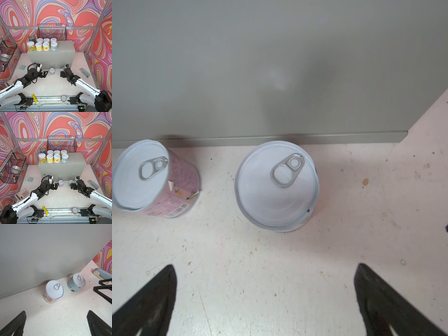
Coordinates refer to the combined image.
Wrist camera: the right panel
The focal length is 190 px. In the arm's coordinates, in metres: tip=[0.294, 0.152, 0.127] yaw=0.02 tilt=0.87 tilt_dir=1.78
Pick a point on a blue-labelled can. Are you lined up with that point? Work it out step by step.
Blue-labelled can: at (277, 186)
Where the gripper would land if it went straight down: (285, 260)
Offset right in the image ≈ 0.003 m
Offset up in the image ≈ 0.058 m
Image right, in the arm's axes = (cos(yaw), sin(yaw)) = (cos(0.02), sin(0.02)) = (1.000, 0.020)
Image up, in the arm's axes = (-sin(yaw), cos(yaw)) = (-0.020, 1.000)
Move = offset right · image right + offset up · image up = 0.003 · (1.000, 0.020) + 0.058 · (-0.020, 1.000) = (0.002, 0.058) m
New position = tip + move = (0.294, 0.152) + (0.002, 0.058) = (0.296, 0.210) m
Distance to move = √(0.002² + 0.058²) = 0.058 m
Lined up (within 0.02 m)? 0.058 ≥ 0.02, so no
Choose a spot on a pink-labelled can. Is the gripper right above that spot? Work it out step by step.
Pink-labelled can: at (150, 179)
Where the gripper would land if it went straight down: (285, 260)
Offset right in the image ≈ -0.128 m
Offset up in the image ≈ 0.074 m
Image right, in the arm's axes = (cos(yaw), sin(yaw)) = (cos(0.02), sin(0.02)) = (1.000, 0.020)
Image up, in the arm's axes = (-sin(yaw), cos(yaw)) = (-0.020, 1.000)
Move = offset right · image right + offset up · image up = -0.128 · (1.000, 0.020) + 0.074 · (-0.020, 1.000) = (-0.129, 0.071) m
New position = tip + move = (0.294, 0.152) + (-0.129, 0.071) = (0.165, 0.223) m
Distance to move = √((-0.129)² + 0.071²) = 0.147 m
Lined up (within 0.02 m)? 0.147 ≥ 0.02, so no
